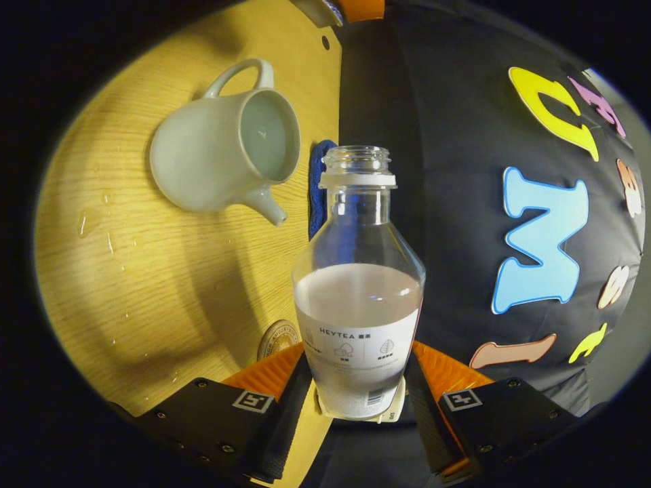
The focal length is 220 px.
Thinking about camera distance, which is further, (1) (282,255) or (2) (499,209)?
(2) (499,209)

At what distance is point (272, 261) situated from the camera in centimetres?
24.1

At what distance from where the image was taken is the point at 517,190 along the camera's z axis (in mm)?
295

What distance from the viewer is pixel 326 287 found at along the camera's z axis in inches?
2.96

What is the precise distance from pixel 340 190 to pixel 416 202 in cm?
34.7

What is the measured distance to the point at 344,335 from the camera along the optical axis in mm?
71

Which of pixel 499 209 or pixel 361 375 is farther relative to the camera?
pixel 499 209

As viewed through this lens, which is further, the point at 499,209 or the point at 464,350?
the point at 464,350

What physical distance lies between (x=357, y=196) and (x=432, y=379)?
0.335ft

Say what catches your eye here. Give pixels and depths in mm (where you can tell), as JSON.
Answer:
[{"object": "pale green teapot", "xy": [220, 160]}, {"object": "round coaster", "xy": [278, 338], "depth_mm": 227}]

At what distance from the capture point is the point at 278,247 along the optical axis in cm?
25.5

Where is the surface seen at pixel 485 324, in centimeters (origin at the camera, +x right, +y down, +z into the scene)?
(38.7, 22.9, 38.4)

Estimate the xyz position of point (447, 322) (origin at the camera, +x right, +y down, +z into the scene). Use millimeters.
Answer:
(279, 209, 412)

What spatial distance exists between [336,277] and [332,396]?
0.09m

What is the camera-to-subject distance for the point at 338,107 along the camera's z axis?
392mm

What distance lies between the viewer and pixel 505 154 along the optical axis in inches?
11.25

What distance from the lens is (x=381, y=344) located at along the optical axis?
2.82 inches

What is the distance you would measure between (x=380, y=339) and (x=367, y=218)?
0.05m
